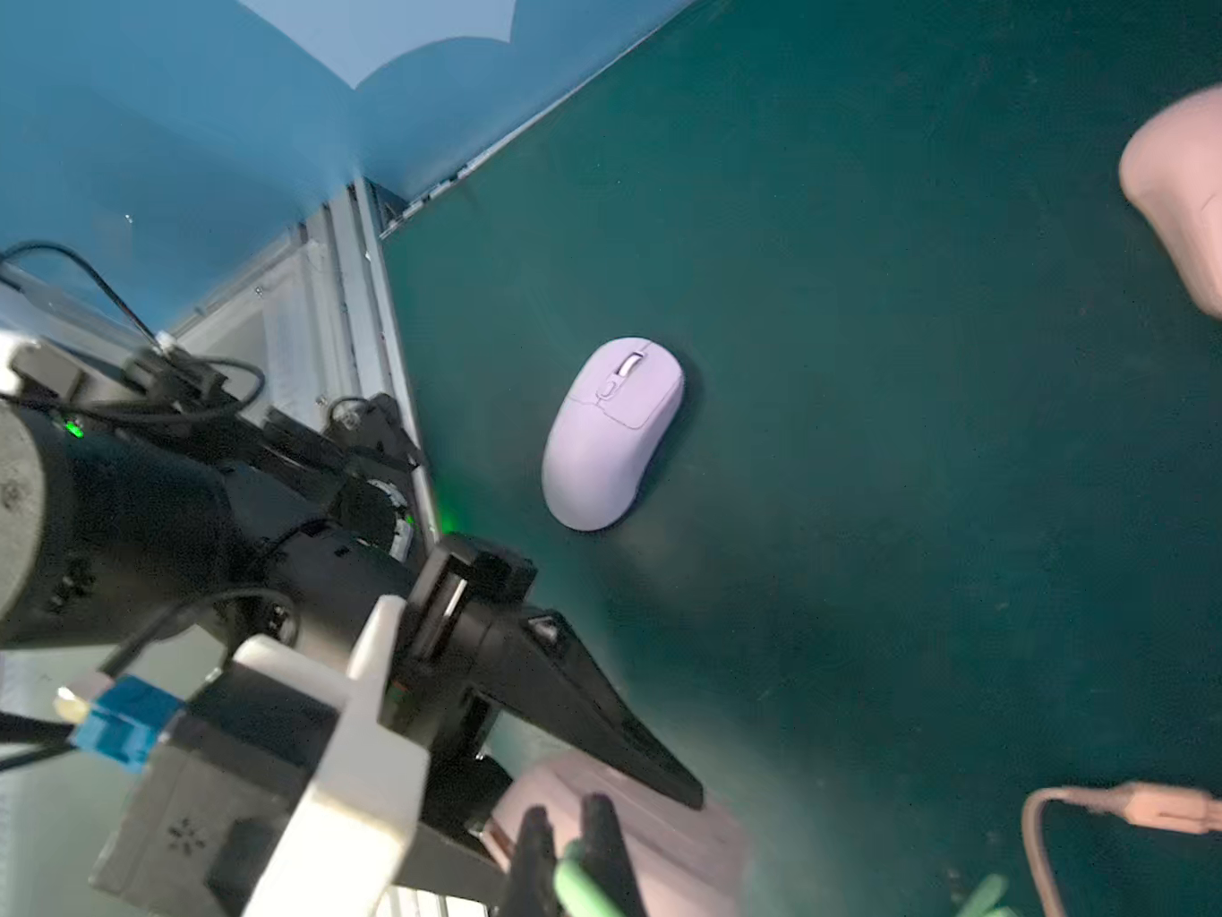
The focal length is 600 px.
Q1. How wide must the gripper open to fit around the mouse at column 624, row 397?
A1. 6.0 cm

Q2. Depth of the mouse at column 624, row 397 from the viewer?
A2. 34.1 cm

